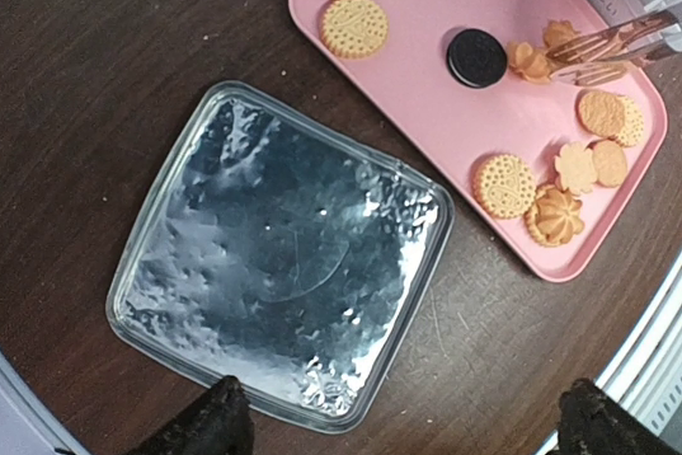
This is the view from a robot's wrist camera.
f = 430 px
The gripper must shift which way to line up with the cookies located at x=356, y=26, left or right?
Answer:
left
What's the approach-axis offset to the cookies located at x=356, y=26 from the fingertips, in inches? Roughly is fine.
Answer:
9 in
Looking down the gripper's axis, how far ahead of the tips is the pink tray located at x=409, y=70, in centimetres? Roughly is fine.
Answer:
24 cm
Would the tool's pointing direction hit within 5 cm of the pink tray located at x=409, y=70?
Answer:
yes
